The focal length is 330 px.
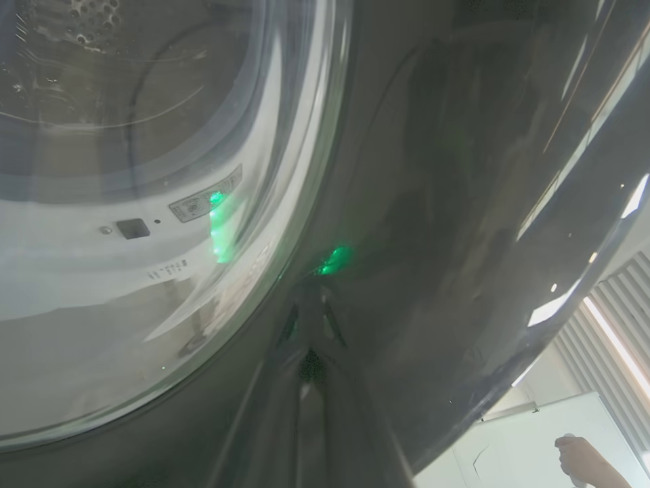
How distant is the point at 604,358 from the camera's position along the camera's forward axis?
1.769 meters

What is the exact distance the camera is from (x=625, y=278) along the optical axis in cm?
167.3

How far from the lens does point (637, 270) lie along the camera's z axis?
63.92 inches

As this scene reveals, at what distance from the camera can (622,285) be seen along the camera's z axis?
169.1 centimetres

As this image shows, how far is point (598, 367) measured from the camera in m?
1.785

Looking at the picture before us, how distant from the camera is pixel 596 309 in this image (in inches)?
71.21

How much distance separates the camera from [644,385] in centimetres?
159.4

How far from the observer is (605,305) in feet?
5.800
